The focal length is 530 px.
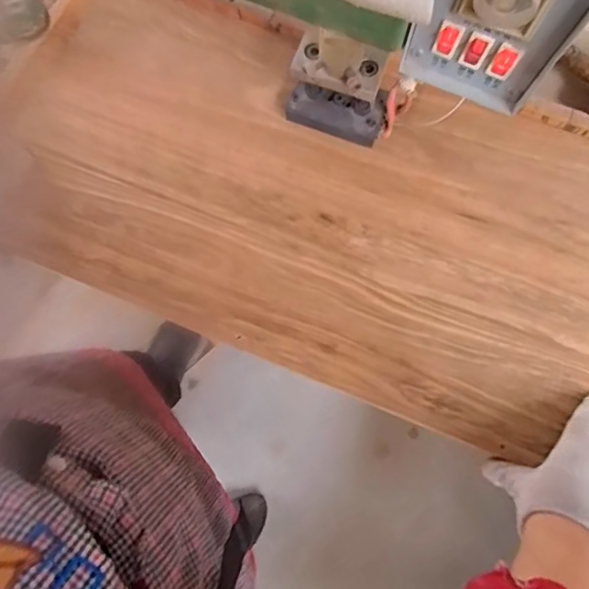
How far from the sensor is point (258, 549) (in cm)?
126.9

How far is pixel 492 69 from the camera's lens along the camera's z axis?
1.036 ft

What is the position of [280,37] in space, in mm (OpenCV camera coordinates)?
(-15, -291, 563)

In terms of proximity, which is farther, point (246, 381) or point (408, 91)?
point (246, 381)

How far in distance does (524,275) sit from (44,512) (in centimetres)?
43.0

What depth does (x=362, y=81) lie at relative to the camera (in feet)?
1.471

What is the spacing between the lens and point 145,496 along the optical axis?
1.355 ft

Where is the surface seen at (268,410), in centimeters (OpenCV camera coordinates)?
(-5.6, 26.1, 128.2)

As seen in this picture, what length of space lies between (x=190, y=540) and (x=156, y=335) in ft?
2.945

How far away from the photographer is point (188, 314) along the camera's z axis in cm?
51.5

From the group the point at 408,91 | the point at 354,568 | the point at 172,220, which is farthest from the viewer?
the point at 354,568

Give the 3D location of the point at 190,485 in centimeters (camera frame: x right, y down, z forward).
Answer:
(-8.8, 16.1, 49.1)

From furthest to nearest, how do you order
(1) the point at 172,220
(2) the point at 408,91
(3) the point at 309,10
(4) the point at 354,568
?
(4) the point at 354,568 > (1) the point at 172,220 > (2) the point at 408,91 > (3) the point at 309,10

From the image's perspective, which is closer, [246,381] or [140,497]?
[140,497]

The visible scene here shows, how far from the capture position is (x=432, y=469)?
49.22 inches

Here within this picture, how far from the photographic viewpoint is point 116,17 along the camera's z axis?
1.919 ft

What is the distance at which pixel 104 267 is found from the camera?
52.7 centimetres

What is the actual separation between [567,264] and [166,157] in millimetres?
422

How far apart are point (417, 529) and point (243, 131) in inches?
39.92

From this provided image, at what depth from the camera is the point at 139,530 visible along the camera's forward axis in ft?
1.222

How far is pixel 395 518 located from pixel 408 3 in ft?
3.905

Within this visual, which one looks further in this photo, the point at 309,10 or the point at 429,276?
the point at 429,276

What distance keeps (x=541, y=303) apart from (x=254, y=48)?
406 mm
